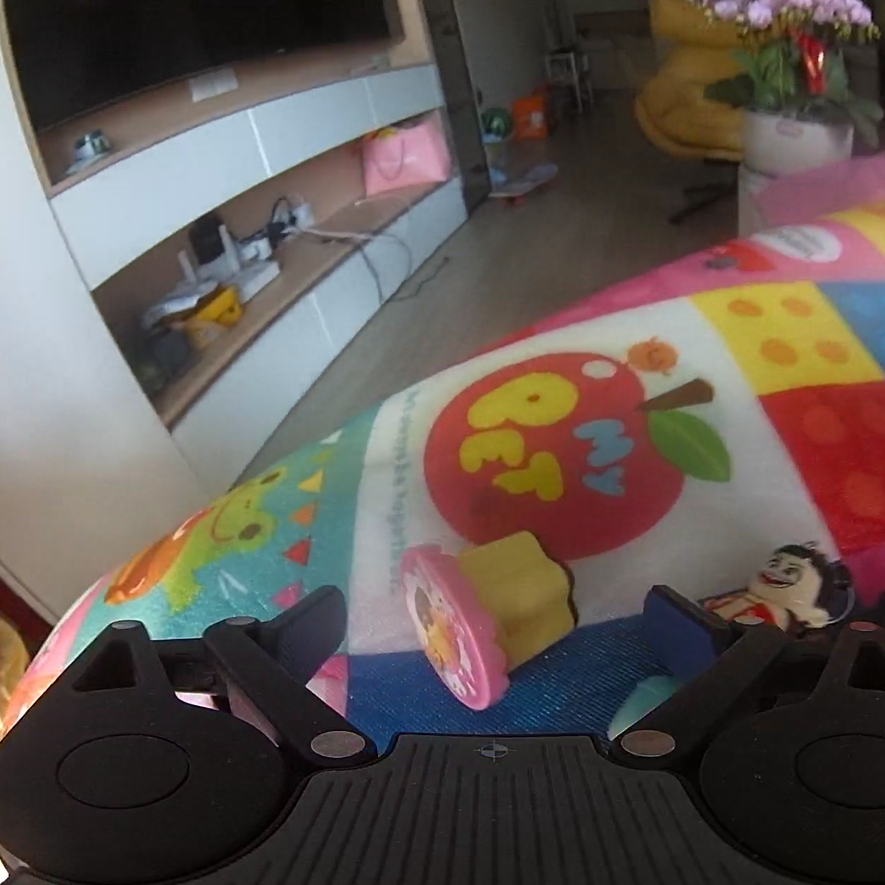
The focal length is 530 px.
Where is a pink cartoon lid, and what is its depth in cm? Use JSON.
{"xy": [457, 632], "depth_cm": 14.3}
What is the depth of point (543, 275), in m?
1.573
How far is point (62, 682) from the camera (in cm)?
6.2
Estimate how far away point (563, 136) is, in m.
3.215
